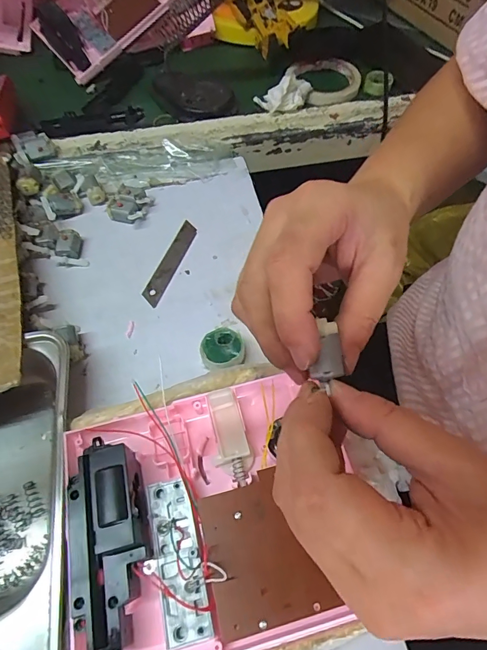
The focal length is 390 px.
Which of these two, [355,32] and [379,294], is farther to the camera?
[355,32]

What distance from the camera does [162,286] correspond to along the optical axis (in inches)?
13.77

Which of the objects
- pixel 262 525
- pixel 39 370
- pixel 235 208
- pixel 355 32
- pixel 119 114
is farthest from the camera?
pixel 355 32

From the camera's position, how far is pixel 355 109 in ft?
1.510

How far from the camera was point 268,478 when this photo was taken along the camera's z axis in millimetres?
229

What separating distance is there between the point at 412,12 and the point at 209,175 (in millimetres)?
424

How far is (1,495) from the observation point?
25.9 cm

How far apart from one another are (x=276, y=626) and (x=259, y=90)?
537mm

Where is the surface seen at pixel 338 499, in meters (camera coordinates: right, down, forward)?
(0.030, 0.056, 0.126)

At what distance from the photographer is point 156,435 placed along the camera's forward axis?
24.8 centimetres

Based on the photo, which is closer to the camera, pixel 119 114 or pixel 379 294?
pixel 379 294

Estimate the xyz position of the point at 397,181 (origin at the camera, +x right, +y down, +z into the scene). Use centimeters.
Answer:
(9.3, -8.7, 23.8)

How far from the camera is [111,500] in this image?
198mm

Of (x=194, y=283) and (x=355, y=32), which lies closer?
(x=194, y=283)

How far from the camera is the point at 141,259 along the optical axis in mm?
370

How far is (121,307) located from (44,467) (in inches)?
5.38

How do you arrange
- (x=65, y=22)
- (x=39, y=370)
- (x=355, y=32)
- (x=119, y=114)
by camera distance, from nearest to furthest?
(x=39, y=370) → (x=119, y=114) → (x=65, y=22) → (x=355, y=32)

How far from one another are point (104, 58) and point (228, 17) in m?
0.182

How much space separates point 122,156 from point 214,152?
98 millimetres

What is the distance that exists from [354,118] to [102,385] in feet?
1.303

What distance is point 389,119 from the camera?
456 millimetres

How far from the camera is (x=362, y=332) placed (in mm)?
187

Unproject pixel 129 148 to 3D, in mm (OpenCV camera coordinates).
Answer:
(-123, -191, 426)
